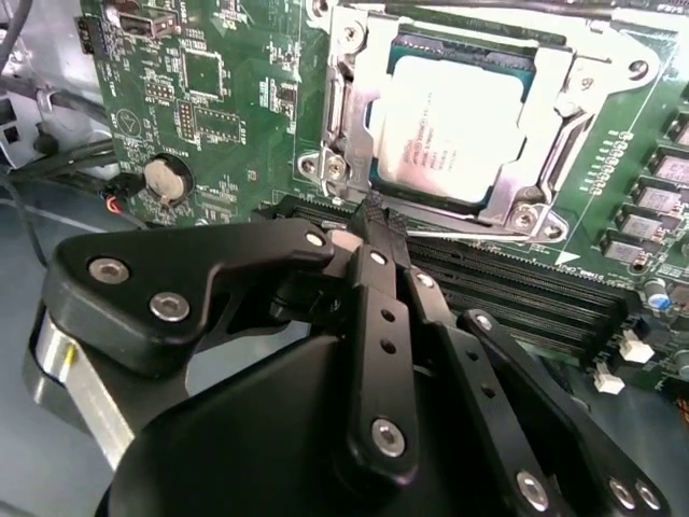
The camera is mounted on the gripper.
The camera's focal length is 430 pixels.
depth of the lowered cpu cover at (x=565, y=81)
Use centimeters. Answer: Roughly 12.0 cm
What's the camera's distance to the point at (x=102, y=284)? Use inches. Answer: Roughly 2.7 in
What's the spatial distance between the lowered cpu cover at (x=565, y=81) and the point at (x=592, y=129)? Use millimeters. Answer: Roughly 19 mm
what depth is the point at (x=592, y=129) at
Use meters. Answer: Roughly 0.129 m
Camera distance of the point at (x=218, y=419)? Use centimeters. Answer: Roughly 6.1 cm
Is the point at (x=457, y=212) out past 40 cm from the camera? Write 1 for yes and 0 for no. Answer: 0
